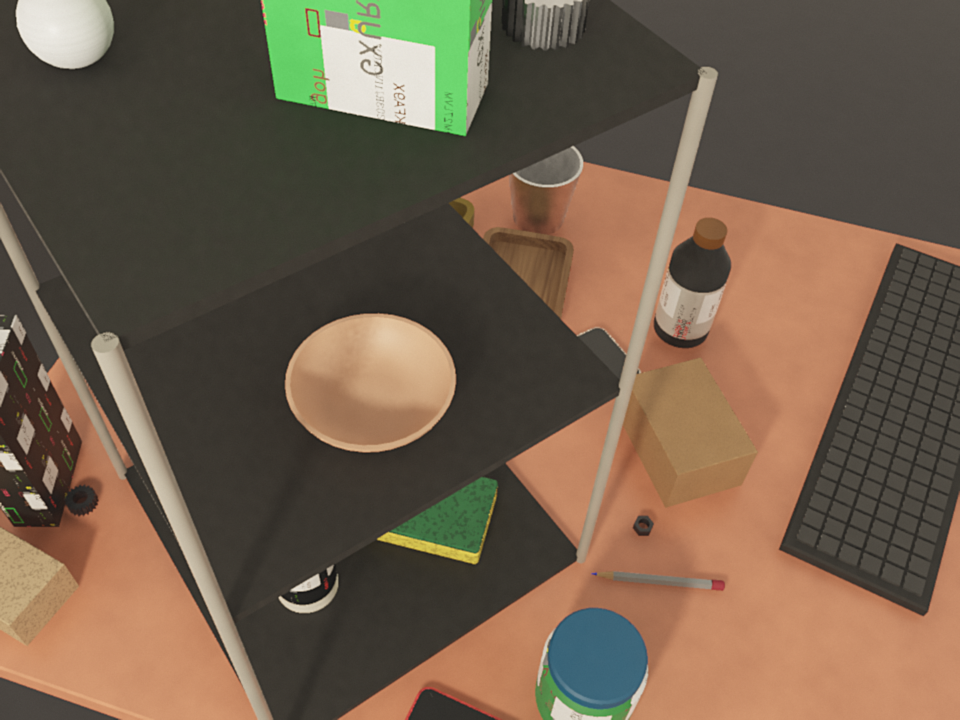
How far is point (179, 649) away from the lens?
79.7 cm

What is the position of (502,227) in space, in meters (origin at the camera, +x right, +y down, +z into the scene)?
(0.025, -0.149, 1.089)

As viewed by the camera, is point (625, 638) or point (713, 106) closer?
point (625, 638)

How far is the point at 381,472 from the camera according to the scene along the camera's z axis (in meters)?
0.609

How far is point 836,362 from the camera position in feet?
3.311

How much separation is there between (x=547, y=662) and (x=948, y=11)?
3.063 m

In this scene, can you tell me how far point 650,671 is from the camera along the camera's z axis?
801mm

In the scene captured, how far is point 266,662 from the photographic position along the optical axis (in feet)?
2.577

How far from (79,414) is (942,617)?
0.809m

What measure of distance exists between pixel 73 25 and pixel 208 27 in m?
0.069

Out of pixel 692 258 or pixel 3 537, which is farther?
pixel 692 258

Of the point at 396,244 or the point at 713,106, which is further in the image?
the point at 713,106

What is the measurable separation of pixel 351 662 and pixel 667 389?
373 mm

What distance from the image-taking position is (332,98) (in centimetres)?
42.7

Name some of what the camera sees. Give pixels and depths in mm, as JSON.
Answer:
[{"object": "box", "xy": [687, 433], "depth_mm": 876}, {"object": "jar", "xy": [591, 668], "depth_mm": 704}]

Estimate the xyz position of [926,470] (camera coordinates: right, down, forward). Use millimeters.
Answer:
(419, 104, 911)

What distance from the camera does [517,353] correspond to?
67.1 centimetres

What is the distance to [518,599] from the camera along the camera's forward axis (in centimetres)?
83.4
